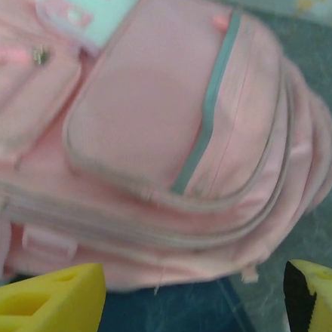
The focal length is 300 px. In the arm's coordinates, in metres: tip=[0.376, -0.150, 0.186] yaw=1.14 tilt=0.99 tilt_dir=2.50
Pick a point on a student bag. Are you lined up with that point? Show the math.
Student bag: at (175, 136)
Going straight down, the gripper lands at: (131, 308)
Offset right in the picture: about 0.016 m
Offset up in the picture: about 0.116 m
Picture right, in the arm's axes = (cos(yaw), sin(yaw)) = (cos(1.14), sin(1.14)) = (0.418, 0.909)
Picture up, in the arm's axes = (-sin(yaw), cos(yaw)) = (-0.909, 0.418)
Move = offset right * picture right + offset up * picture up = 0.016 * (0.418, 0.909) + 0.116 * (-0.909, 0.418) = (-0.099, 0.063) m
Target = tip + move = (0.376, -0.150) + (-0.099, 0.063) = (0.277, -0.087) m
Length of the move = sqrt((-0.099)^2 + 0.063^2) = 0.117 m
Lined up (within 0.02 m)? 0.117 >= 0.02, so no
